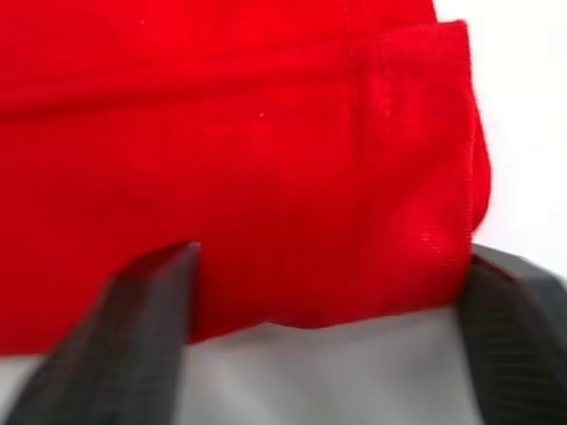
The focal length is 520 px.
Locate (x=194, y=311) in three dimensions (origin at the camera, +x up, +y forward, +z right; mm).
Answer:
(-19, 103, -17)

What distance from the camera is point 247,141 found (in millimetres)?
102

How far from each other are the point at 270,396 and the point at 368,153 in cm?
4.9

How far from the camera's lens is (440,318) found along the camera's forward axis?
0.309 ft

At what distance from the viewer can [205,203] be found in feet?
0.336

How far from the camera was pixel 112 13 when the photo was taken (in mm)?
111

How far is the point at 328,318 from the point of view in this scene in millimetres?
98

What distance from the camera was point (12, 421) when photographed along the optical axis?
6.3 centimetres

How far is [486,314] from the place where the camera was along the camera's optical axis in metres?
0.082

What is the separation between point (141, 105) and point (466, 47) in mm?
65

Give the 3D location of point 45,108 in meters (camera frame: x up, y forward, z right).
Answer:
(0.022, 0.108, -0.049)

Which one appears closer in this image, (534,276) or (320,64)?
(534,276)

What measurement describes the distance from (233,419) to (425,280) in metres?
0.045

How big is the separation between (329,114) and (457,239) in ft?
0.109

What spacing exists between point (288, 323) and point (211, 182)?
3.1cm

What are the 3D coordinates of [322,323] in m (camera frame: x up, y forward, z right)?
(-0.021, 0.098, 0.007)

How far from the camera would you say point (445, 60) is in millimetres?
98

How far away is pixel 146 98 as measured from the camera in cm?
10.6

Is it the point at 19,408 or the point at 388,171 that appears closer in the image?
the point at 19,408

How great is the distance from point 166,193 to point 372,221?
0.041 metres
